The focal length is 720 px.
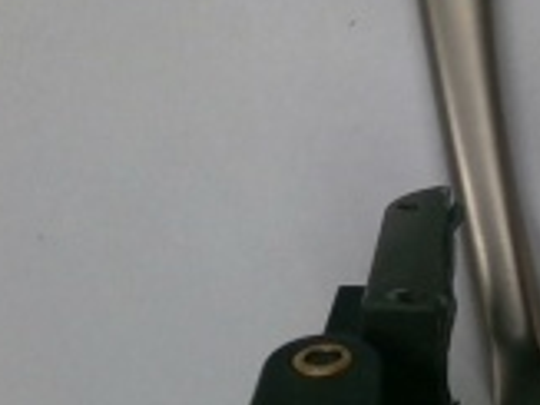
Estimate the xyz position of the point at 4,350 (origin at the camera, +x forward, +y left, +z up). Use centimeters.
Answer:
(14.5, 4.6, -2.7)

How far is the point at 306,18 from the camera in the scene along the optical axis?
14.3 centimetres

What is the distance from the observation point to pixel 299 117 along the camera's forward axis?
139mm

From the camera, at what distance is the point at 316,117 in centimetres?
13.8

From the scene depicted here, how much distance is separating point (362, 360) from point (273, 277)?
64 mm

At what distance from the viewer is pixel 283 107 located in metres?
0.140

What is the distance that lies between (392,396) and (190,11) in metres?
0.101

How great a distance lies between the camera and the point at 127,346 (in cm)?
13.8

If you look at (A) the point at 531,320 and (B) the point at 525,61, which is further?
(B) the point at 525,61

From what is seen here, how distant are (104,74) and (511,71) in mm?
80

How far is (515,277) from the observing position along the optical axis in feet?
0.336

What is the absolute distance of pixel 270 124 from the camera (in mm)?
140

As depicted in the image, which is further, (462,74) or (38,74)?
(38,74)

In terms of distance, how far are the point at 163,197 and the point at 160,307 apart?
0.020 m

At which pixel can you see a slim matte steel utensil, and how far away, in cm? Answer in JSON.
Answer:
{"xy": [468, 94], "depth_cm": 12.7}

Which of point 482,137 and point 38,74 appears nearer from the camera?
point 482,137

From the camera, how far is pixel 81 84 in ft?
0.504

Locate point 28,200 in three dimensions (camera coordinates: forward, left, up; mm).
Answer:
(151, 44, 0)
